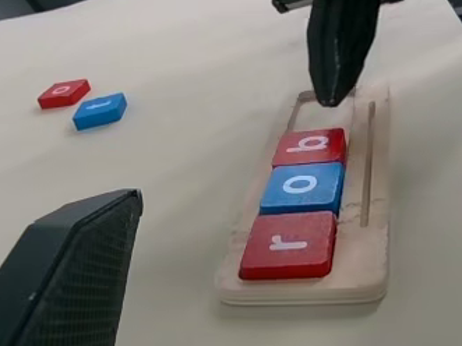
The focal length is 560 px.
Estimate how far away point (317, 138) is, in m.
0.252
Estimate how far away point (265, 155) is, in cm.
27.7
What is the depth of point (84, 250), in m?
0.074
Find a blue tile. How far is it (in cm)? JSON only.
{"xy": [297, 187], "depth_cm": 22.3}
